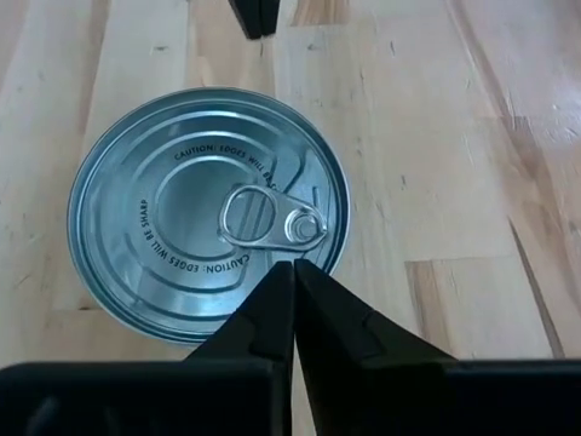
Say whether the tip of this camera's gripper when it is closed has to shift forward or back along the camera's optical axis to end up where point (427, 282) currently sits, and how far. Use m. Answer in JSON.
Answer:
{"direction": "forward", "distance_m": 0.036}

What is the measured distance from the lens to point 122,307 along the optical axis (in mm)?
110

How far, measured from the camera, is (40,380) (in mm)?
32

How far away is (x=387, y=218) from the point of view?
0.155 metres

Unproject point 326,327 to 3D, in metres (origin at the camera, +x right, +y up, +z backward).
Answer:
(0.006, -0.020, -0.072)

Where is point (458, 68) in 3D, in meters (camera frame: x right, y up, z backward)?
(0.078, 0.070, -0.188)

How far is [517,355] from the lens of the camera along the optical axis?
0.447 feet

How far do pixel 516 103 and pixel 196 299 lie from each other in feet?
0.530

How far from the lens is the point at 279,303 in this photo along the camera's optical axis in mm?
78

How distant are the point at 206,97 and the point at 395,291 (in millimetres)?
94

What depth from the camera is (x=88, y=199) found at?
0.117 m

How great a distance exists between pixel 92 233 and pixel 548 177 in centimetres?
17.3

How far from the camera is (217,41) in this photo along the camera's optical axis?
19.1 centimetres

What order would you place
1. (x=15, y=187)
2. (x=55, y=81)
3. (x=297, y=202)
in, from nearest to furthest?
(x=297, y=202) < (x=15, y=187) < (x=55, y=81)

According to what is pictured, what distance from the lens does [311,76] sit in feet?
0.602

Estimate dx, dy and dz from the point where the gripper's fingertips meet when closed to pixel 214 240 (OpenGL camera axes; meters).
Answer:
(-0.027, 0.011, -0.014)

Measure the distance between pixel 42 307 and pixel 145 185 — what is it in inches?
2.40

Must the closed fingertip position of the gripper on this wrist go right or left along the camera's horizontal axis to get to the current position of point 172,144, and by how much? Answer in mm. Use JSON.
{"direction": "left", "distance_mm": 43}

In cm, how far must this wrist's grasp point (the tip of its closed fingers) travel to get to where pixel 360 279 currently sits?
4.2

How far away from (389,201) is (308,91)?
64 mm

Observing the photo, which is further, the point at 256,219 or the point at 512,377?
the point at 256,219

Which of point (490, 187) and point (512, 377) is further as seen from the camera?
point (490, 187)

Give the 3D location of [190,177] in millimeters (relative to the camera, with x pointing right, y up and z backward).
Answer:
(-34, 14, -130)

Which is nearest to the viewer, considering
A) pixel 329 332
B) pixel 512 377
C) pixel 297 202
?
pixel 512 377

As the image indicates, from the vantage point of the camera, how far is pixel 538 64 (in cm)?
19.0

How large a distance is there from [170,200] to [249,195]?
26 mm
